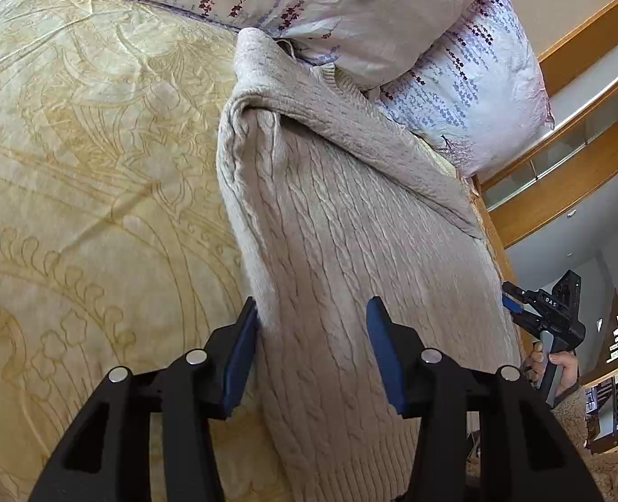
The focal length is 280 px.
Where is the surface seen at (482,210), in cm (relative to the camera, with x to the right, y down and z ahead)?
(48.1, -10.7, 65.2)

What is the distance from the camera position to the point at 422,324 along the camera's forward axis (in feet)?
0.67

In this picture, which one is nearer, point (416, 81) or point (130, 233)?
point (130, 233)

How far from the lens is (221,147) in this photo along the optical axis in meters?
0.15

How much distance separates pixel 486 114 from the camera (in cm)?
42.8

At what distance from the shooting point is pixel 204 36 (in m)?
0.21

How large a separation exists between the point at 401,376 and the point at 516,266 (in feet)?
7.96

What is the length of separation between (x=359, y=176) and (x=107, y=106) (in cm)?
21.6

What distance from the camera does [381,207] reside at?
9.79 inches

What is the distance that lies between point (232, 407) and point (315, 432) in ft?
0.21

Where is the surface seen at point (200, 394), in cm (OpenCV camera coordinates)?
(-3.1, 4.1, 6.7)

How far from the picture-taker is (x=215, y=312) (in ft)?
0.37

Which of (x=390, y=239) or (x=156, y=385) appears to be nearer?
(x=156, y=385)

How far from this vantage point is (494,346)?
0.29 m

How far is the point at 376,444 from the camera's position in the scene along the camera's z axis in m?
0.12

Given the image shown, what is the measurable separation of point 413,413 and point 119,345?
0.10 meters

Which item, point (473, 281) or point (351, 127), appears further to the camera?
point (473, 281)

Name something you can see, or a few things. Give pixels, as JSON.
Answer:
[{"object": "beige cable-knit sweater", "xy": [348, 231]}, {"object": "yellow patterned bedspread", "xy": [70, 168]}]
